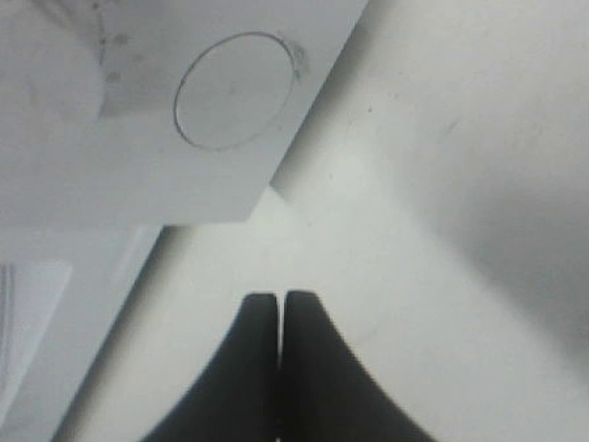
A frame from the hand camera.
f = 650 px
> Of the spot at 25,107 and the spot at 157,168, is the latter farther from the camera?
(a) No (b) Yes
b
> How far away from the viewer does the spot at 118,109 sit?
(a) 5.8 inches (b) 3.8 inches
a
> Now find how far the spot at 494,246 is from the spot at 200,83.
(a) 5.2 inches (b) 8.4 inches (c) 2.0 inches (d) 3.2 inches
d
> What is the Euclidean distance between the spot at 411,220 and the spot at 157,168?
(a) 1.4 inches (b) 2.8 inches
b
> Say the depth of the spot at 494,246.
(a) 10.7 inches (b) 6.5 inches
b
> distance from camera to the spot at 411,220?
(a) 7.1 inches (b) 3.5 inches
a
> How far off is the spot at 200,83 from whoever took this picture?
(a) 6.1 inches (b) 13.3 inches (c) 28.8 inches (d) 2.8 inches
a
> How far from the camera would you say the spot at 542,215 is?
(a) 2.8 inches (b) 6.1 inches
b
